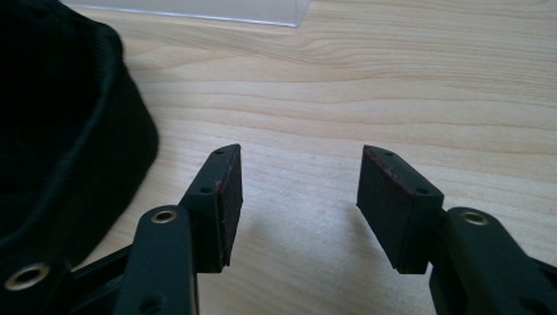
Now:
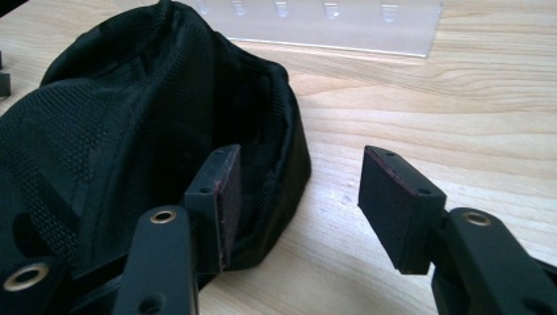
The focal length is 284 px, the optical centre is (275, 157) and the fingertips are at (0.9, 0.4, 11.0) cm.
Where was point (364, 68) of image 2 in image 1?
[234, 39]
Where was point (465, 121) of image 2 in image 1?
[326, 89]
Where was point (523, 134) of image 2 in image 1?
[376, 100]
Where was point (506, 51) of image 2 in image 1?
[369, 21]
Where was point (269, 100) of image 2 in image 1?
[92, 67]
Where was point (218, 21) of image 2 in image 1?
out of view
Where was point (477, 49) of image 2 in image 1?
[344, 19]
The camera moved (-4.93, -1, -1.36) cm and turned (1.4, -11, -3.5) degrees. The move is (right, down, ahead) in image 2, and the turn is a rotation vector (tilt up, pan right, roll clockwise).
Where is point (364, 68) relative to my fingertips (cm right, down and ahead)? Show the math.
In image 1: (234, 39)
Lens distortion: small
With the camera's turn undone = (234, 39) rotated by (-1.4, 11, 3.5) degrees = (296, 47)
Disparity in x = 296 - 364 = -68 px
Pixels from centre = 296 - 275 = 21 px
Depth = (focal length · move right - pixels from centre · move ahead) / disparity = (284 · (-4.93) - 21 · (-1.36)) / (-68) = (-1400.12 - (-28.56)) / (-68) = -1371.56 / (-68) = 20.2 cm
Right of the camera = (x - centre x) · depth / focal length = (364 - 275) · 20.2 / 284 = 6.3 cm
Down from the camera = (y - centre y) · depth / focal length = (68 - 157) · 20.2 / 284 = -6.3 cm
From the fingertips = (right, down, depth) - fingertips = (6.3, -6.3, 20.2) - (0.9, 0.4, 11.0) = (5.4, -6.7, 9.2) cm
Is that point where the fingertips would close? no
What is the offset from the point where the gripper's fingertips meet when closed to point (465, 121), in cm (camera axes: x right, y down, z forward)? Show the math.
In image 1: (326, 89)
Lens distortion: small
With the camera's turn undone = (326, 89) rotated by (-1.4, 11, 3.5) degrees = (389, 98)
Disparity in x = 389 - 465 = -76 px
Pixels from centre = 389 - 275 = 114 px
Depth = (focal length · move right - pixels from centre · move ahead) / disparity = (284 · (-4.93) - 114 · (-1.36)) / (-76) = (-1400.12 - (-155.04)) / (-76) = -1245.08 / (-76) = 16.4 cm
Right of the camera ≈ 11.2 cm
Down from the camera ≈ -2.1 cm
From the fingertips = (right, down, depth) - fingertips = (11.2, -2.1, 16.4) - (0.9, 0.4, 11.0) = (10.3, -2.5, 5.4) cm
Is that point where the fingertips would close? no
